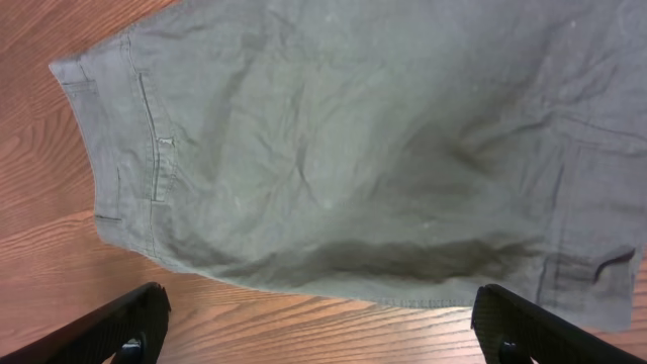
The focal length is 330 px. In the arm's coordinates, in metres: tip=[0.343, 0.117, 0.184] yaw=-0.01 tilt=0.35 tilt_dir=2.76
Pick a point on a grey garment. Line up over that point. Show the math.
Grey garment: at (378, 151)
Going straight down, the gripper lands at: (397, 156)
Gap right in the picture ≈ -0.015 m
Gap up in the picture ≈ 0.004 m
Picture right, in the arm's axes = (cos(yaw), sin(yaw)) = (cos(-0.01), sin(-0.01)) = (1.000, -0.010)
Picture up, in the arm's axes = (-sin(yaw), cos(yaw)) = (0.010, 1.000)
Move = gap right * picture right + gap up * picture up = -0.015 * (1.000, -0.010) + 0.004 * (0.010, 1.000) = (-0.015, 0.004) m
Target = tip + move = (0.343, 0.117) + (-0.015, 0.004) = (0.328, 0.121) m
Distance to move = sqrt((-0.015)^2 + 0.004^2) = 0.016 m
Already lined up (within 0.02 m)? 0.016 < 0.02, so yes
